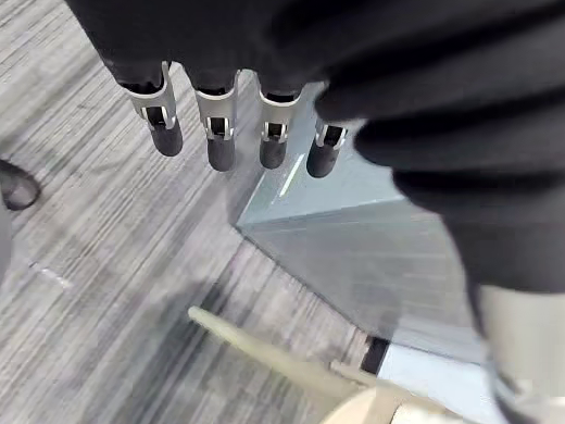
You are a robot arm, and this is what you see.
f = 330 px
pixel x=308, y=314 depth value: 75 centimetres
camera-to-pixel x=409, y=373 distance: 78 centimetres
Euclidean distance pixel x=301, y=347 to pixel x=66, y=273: 49 centimetres
